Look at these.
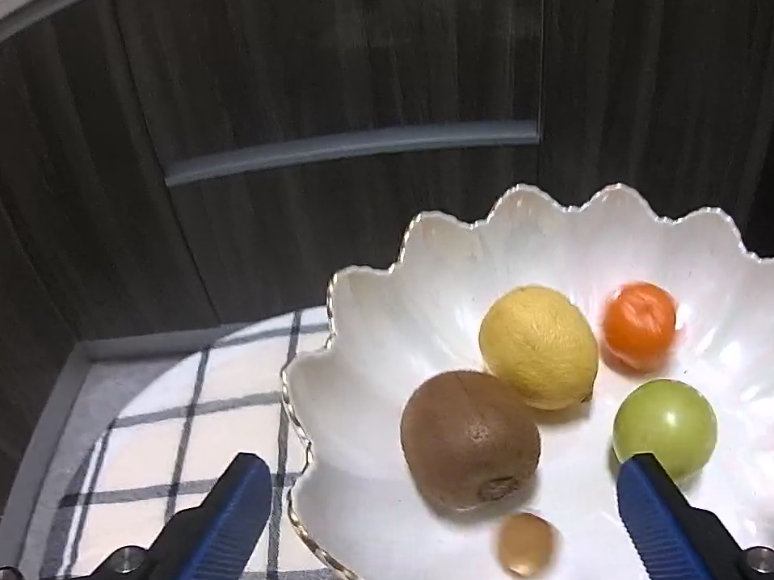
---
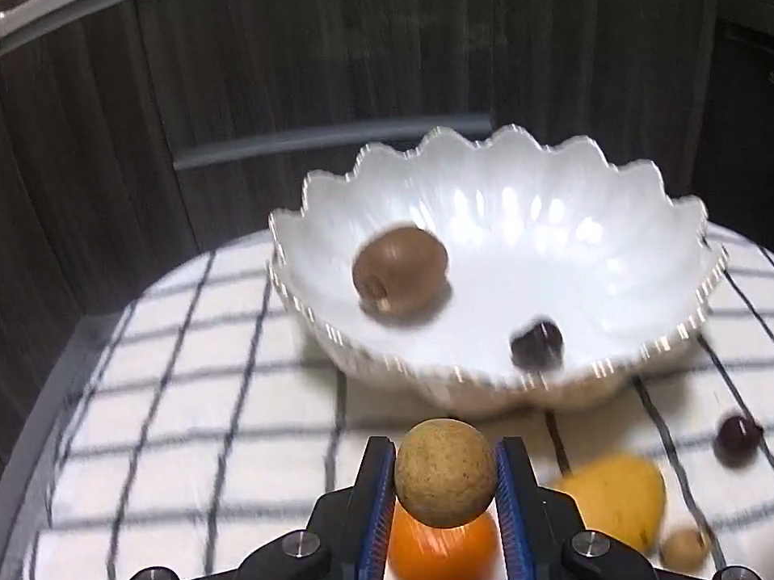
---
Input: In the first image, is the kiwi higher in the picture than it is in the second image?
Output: no
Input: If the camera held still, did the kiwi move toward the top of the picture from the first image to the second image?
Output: yes
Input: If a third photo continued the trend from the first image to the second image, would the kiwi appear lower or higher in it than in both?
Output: higher
